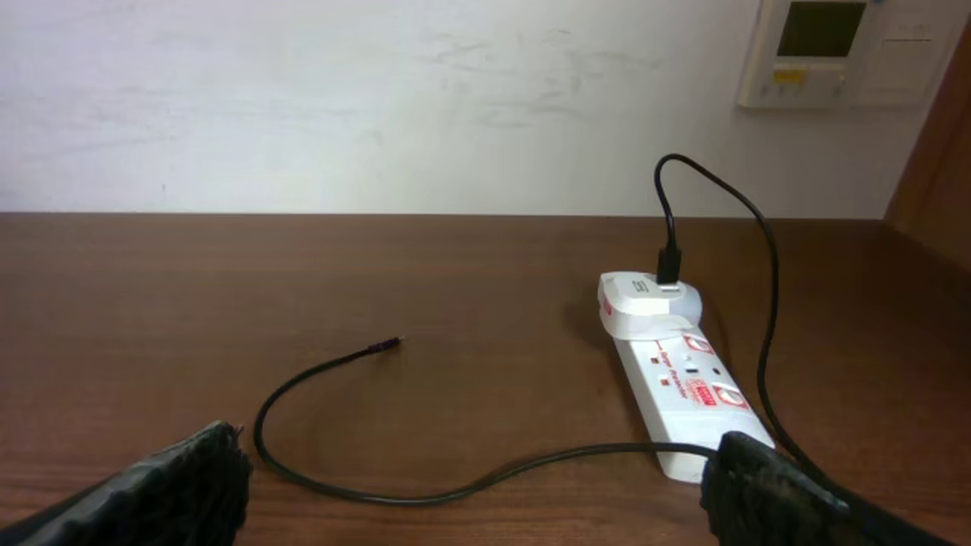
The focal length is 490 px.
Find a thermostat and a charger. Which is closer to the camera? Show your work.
Thermostat: at (827, 44), depth ≈ 53.5 cm
Charger: at (650, 308), depth ≈ 35.6 cm
Compare the depths: 35.6 < 53.5
Closer: charger
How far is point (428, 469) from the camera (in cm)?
29.4
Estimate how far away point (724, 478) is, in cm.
9.0
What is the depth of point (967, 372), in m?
0.383
